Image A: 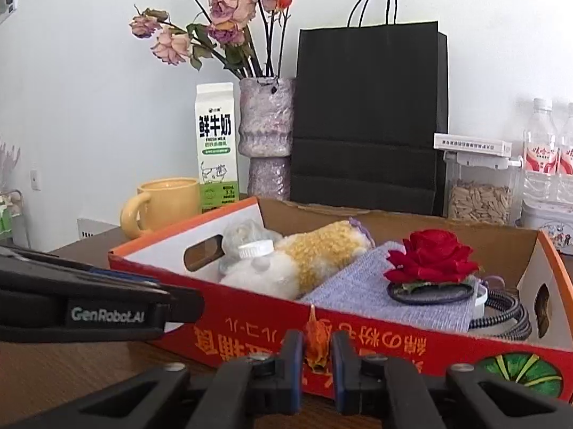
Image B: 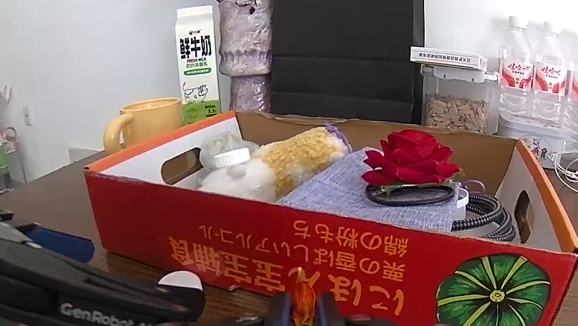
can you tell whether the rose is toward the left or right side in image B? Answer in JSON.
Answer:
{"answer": "right"}
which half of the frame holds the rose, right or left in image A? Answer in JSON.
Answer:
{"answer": "right"}
